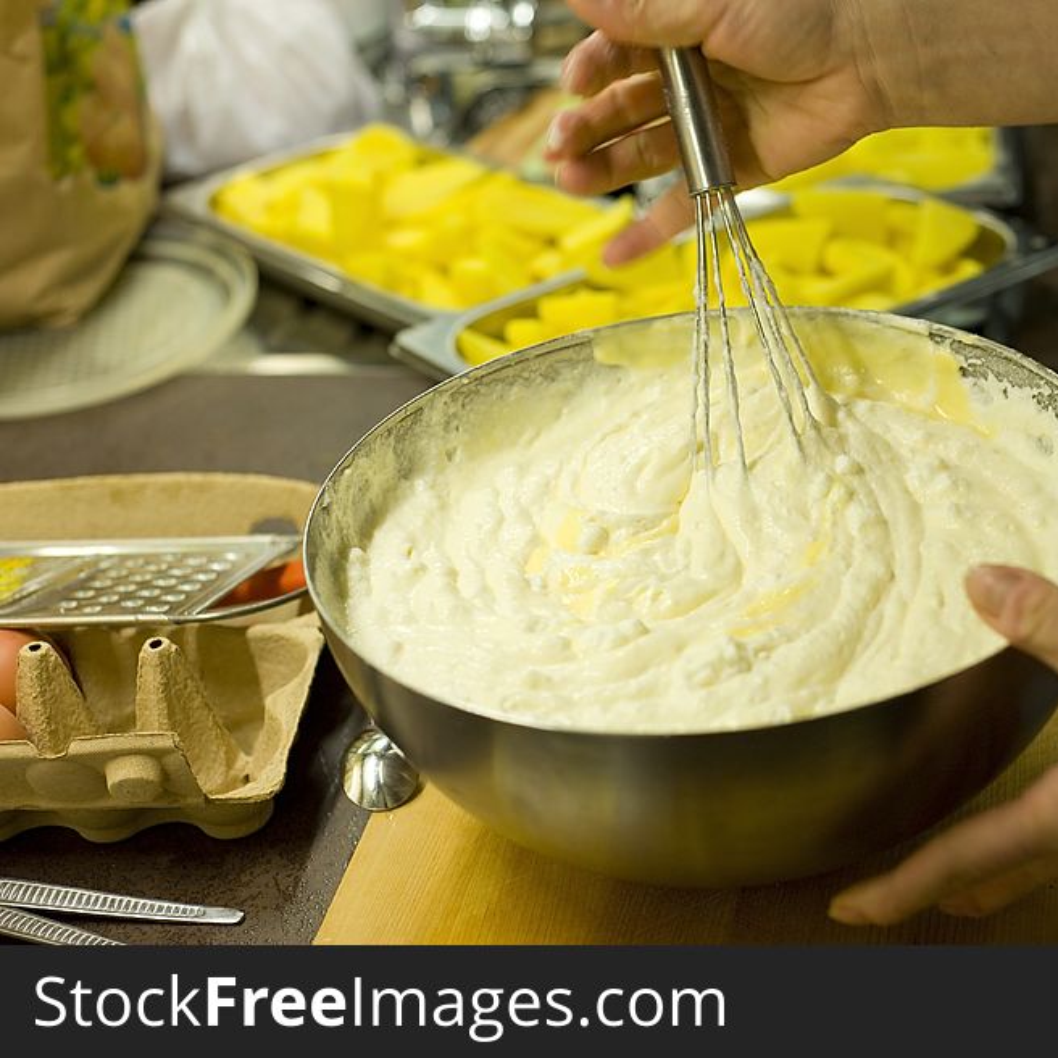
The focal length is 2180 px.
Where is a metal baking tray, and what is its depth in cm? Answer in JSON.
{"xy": [974, 291], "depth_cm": 123.4}
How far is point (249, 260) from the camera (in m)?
1.42
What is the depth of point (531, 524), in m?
0.92
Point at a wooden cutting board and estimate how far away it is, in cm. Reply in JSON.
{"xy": [581, 907], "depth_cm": 86.3}
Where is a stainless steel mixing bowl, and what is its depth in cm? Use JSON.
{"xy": [699, 774], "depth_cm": 75.5}
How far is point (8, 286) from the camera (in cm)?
133.8
